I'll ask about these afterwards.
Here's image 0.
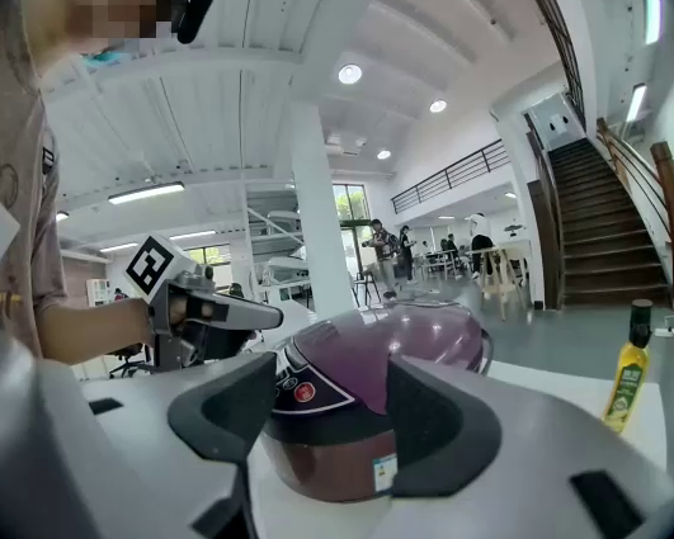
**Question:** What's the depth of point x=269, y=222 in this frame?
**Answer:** 1.53 m from the camera.

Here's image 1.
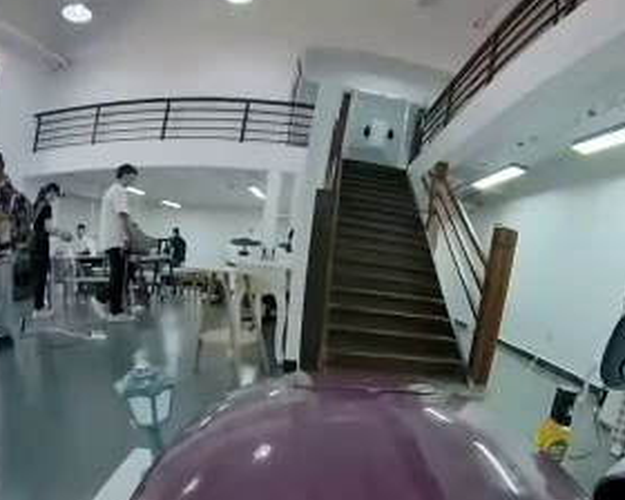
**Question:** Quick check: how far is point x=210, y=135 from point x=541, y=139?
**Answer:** approx 5.39 m

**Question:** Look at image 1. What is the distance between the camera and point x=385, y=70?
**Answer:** 6.76 m, roughly.

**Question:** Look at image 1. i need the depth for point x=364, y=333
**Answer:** Maybe 2.81 m.

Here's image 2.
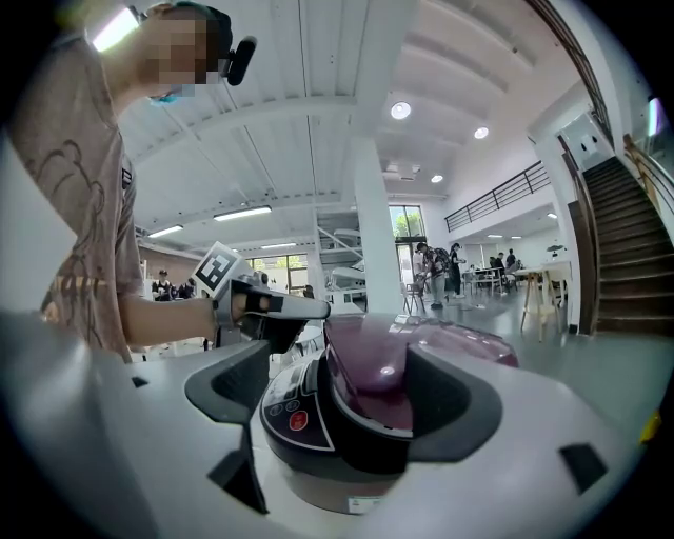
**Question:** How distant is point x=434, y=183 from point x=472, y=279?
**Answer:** Roughly 4.96 m.

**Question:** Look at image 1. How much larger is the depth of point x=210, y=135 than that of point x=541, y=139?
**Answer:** About 3.13 m.

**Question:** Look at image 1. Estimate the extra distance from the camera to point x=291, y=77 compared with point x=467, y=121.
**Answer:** It's 3.13 m farther away.

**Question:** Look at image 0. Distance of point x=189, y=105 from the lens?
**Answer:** 1.24 m, roughly.

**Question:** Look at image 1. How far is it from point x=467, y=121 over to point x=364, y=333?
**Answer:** Just about 2.65 m.

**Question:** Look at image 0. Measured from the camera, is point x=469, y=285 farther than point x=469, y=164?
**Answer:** Nope.

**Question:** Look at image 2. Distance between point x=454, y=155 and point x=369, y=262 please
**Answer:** approx 7.76 m

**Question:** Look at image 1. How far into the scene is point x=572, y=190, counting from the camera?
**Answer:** 3.35 m or so.

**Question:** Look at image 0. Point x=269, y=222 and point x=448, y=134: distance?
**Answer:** About 7.28 m.

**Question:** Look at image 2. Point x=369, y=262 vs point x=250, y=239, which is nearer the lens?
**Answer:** I'd say point x=369, y=262.

